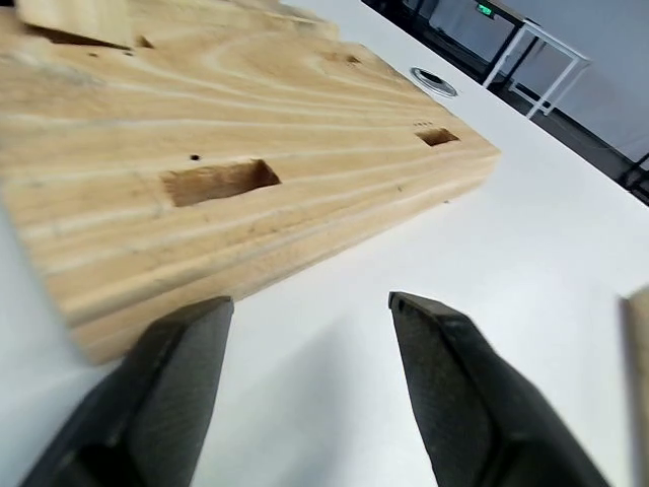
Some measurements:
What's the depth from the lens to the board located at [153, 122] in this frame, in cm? Around 11.4 centimetres.
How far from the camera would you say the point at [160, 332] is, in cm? The point at [160, 332] sits about 6.8 centimetres away.
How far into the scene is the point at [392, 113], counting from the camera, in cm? 20.6 centimetres.
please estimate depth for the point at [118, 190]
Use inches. Approximately 3.6 inches.
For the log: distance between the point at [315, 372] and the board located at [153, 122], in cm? approx 10.9 centimetres
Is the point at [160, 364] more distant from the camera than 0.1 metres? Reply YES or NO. NO
